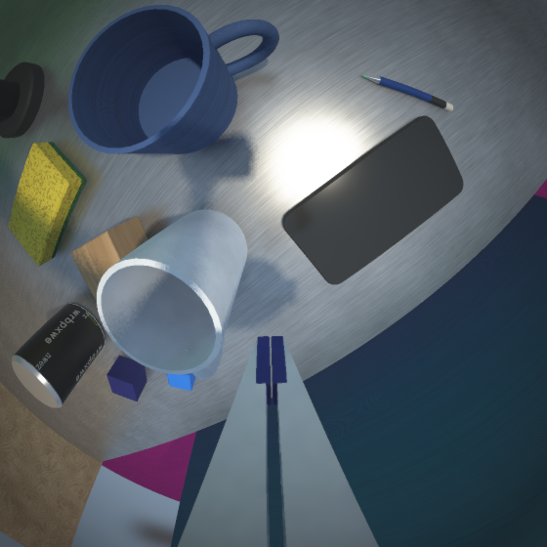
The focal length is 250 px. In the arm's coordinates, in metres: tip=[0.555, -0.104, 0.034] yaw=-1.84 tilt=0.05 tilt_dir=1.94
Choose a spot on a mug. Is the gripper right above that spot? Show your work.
Mug: pixel (168, 305)
Where the gripper would land: (273, 273)
Error right in the image ≈ -0.075 m
Error up in the image ≈ -0.001 m
Image right, in the arm's axes = (cos(yaw), sin(yaw)) = (cos(-1.84), sin(-1.84)) = (-0.266, -0.964)
Image up, in the arm's axes = (-sin(yaw), cos(yaw)) = (0.964, -0.266)
Move = error right · image right + error up · image up = -0.075 · (-0.266, -0.964) + (-0.001) · (0.964, -0.266) = (0.019, 0.073) m
New position = tip + move = (0.555, -0.104) + (0.019, 0.073) = (0.574, -0.031) m
Length of the move = √(0.019² + 0.073²) = 0.075 m
Lined up (within 0.02 m)? 0.075 ≥ 0.02, so no
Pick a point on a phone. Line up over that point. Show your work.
Phone: pixel (375, 201)
Where the gripper would land: (273, 273)
Error right in the image ≈ 0.081 m
Error up in the image ≈ 0.066 m
Image right, in the arm's axes = (cos(yaw), sin(yaw)) = (cos(-1.84), sin(-1.84)) = (-0.266, -0.964)
Image up, in the arm's axes = (-sin(yaw), cos(yaw)) = (0.964, -0.266)
Move = error right · image right + error up · image up = 0.081 · (-0.266, -0.964) + 0.066 · (0.964, -0.266) = (0.042, -0.096) m
New position = tip + move = (0.555, -0.104) + (0.042, -0.096) = (0.597, -0.200) m
Length of the move = √(0.042² + (-0.096)²) = 0.105 m
Already lined up (within 0.02 m)? 0.105 ≥ 0.02, so no
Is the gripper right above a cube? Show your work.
Cube: pixel (107, 251)
Where the gripper would land: (273, 273)
Error right in the image ≈ -0.120 m
Error up in the image ≈ 0.041 m
Image right, in the arm's axes = (cos(yaw), sin(yaw)) = (cos(-1.84), sin(-1.84)) = (-0.266, -0.964)
Image up, in the arm's axes = (-sin(yaw), cos(yaw)) = (0.964, -0.266)
Move = error right · image right + error up · image up = -0.120 · (-0.266, -0.964) + 0.041 · (0.964, -0.266) = (0.071, 0.105) m
New position = tip + move = (0.555, -0.104) + (0.071, 0.105) = (0.626, 0.001) m
Length of the move = √(0.071² + 0.105²) = 0.127 m
Lined up (within 0.02 m)? 0.127 ≥ 0.02, so no
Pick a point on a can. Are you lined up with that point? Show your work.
Can: pixel (59, 355)
Where the gripper would land: (273, 273)
Error right in the image ≈ -0.211 m
Error up in the image ≈ -0.053 m
Image right, in the arm's axes = (cos(yaw), sin(yaw)) = (cos(-1.84), sin(-1.84)) = (-0.266, -0.964)
Image up, in the arm's axes = (-sin(yaw), cos(yaw)) = (0.964, -0.266)
Move = error right · image right + error up · image up = -0.211 · (-0.266, -0.964) + (-0.053) · (0.964, -0.266) = (0.005, 0.218) m
New position = tip + move = (0.555, -0.104) + (0.005, 0.218) = (0.560, 0.114) m
Length of the move = √(0.005² + 0.218²) = 0.218 m
Lined up (within 0.02 m)? 0.218 ≥ 0.02, so no
